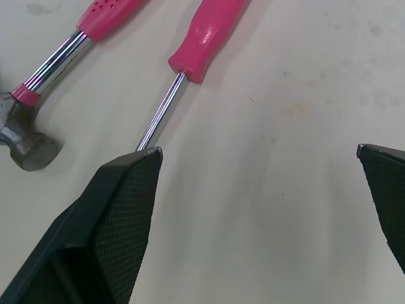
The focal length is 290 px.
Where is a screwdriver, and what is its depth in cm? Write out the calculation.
Location: (215, 15)
Edge pixels: (183, 42), (212, 58)
Size in pixels = sqrt((212 - 183)^2 + (58 - 42)^2) = 33 px
Real size ≈ 1.7 cm
Depth = focal length * real size / size in pixels = 290 * 1.7 / 33 = 14.9 cm
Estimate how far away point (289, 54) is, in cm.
16.4
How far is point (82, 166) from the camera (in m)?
0.150
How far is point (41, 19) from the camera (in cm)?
18.0
